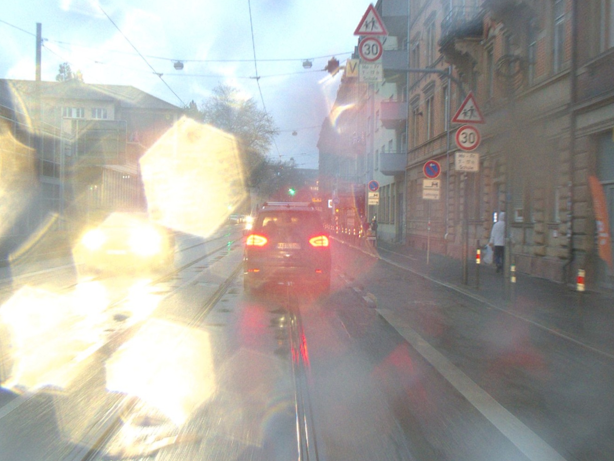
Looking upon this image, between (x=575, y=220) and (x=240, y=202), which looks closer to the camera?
(x=240, y=202)

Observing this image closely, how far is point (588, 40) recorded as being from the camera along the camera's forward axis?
17.2m

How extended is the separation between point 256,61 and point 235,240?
509cm

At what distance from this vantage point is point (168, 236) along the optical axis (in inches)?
799

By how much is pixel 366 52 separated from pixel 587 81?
517 cm

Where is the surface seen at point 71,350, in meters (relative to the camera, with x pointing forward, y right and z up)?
(8.37, -2.63, -1.28)

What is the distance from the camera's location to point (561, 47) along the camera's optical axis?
19497 mm

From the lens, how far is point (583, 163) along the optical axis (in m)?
17.1

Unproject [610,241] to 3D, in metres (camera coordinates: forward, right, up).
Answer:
(14.40, 5.82, -0.20)

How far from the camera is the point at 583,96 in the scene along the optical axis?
17231 millimetres

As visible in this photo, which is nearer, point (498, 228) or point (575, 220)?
point (575, 220)

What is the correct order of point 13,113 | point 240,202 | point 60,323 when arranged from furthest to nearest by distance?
1. point 13,113
2. point 240,202
3. point 60,323

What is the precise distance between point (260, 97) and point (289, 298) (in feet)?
18.0

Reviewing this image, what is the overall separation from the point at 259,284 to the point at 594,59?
902cm

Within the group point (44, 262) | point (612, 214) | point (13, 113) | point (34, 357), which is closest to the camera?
point (34, 357)

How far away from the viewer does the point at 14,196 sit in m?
43.6

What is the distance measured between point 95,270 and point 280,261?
7212 mm

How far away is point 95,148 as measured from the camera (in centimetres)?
4599

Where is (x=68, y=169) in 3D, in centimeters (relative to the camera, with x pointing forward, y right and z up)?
(4535, -1449, 353)

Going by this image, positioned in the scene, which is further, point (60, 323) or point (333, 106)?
point (333, 106)

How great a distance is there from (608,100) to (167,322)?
34.9 ft

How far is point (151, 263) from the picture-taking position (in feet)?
66.2

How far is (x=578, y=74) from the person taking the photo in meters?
17.2
